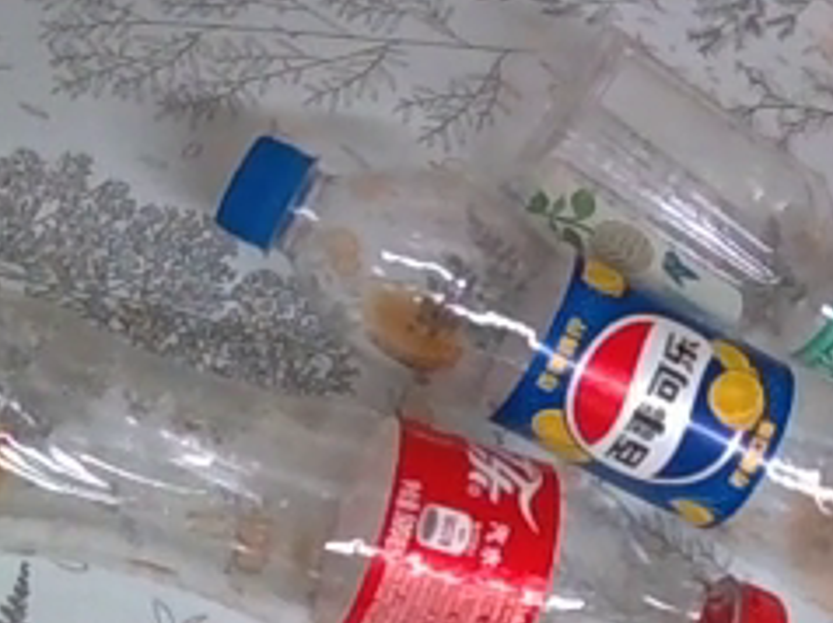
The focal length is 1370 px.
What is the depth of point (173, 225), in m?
0.406
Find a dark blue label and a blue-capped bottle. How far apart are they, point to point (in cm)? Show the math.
Dark blue label: at (666, 407), depth ≈ 38.8 cm
Blue-capped bottle: at (526, 334), depth ≈ 38.5 cm
Offset across the image ≈ 4.5 cm
Depth offset = 38.8 - 38.5 = 0.3 cm
Straight-line distance = √(offset across the image² + depth offset²) = √(4.5² + 0.3²) = 4.5 cm
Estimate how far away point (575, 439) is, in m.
0.393
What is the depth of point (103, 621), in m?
0.350
